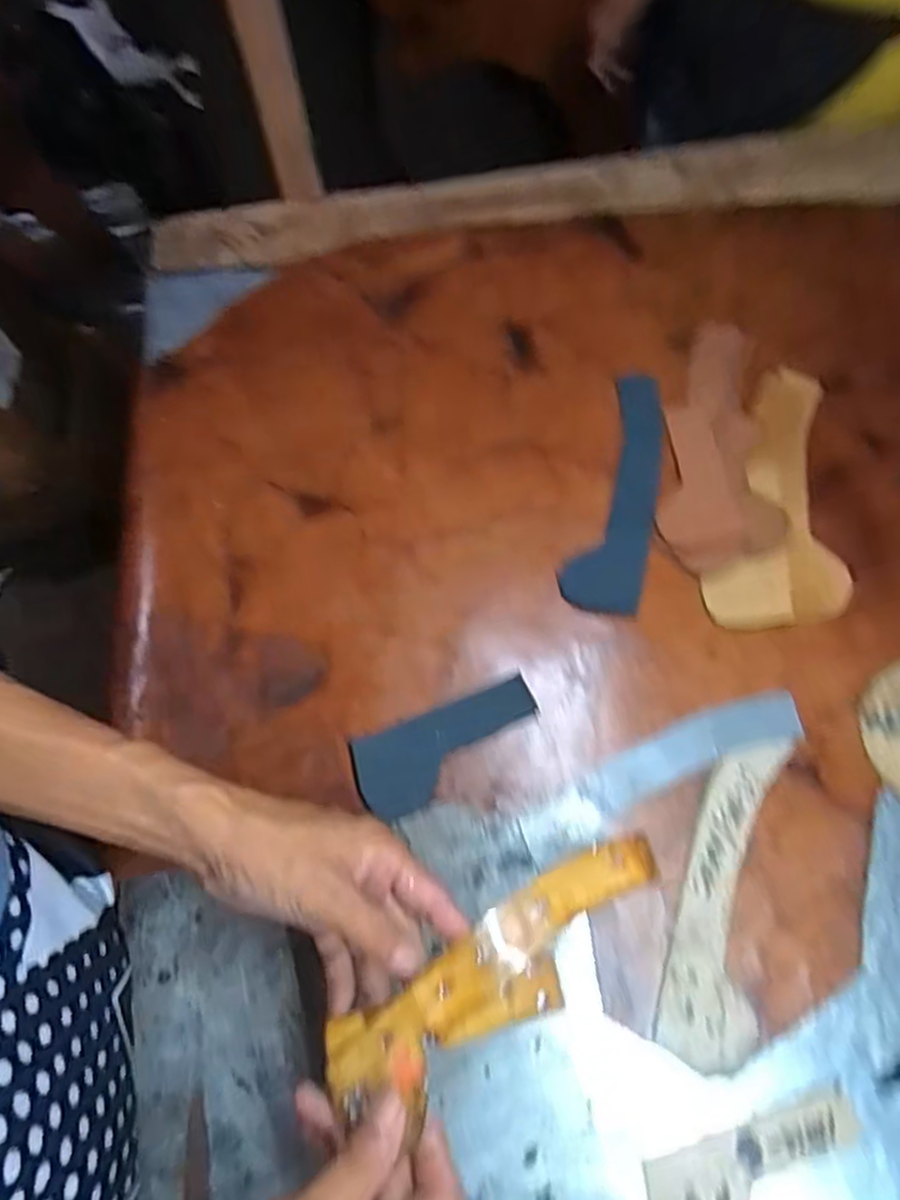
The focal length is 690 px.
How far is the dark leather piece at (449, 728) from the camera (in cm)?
46.6
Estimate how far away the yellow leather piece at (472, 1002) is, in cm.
34.3
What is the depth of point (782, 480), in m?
0.511
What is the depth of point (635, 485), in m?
0.511
